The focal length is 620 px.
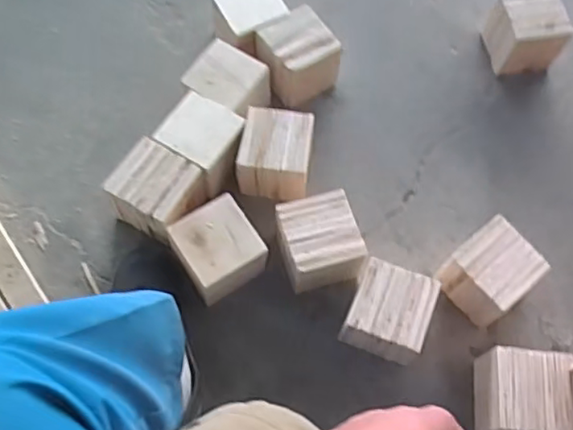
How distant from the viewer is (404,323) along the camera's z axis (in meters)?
0.743

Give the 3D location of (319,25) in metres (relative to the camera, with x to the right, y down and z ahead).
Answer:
(0.050, -0.282, 0.925)

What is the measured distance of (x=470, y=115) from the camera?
977 millimetres

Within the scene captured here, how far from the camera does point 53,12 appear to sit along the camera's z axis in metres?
1.050

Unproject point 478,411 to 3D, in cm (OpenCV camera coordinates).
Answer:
(23.9, 24.5, 77.5)

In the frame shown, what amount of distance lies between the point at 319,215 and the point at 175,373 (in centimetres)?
27.3

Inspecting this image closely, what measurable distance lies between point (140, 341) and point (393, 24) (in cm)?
68.1

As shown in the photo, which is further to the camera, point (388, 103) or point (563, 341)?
point (388, 103)

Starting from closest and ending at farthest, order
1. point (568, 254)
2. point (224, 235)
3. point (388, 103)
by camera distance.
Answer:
point (224, 235) < point (568, 254) < point (388, 103)

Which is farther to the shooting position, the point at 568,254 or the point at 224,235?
the point at 568,254

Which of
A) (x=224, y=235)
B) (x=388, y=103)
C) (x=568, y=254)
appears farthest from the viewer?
(x=388, y=103)

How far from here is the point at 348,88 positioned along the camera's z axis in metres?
0.971

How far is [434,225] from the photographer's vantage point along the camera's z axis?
904 millimetres

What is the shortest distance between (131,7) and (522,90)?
26.49 inches

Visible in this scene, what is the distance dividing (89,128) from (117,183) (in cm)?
20.1

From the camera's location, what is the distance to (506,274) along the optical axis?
77.0cm

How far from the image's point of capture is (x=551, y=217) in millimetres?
905

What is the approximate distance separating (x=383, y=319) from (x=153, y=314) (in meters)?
0.281

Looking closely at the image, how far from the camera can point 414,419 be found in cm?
39.9

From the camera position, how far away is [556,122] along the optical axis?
3.177 ft

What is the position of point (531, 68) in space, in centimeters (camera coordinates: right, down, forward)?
(39.0, -23.3, 98.7)

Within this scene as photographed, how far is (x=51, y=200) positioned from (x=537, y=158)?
73.1 cm

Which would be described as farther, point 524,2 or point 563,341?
point 524,2
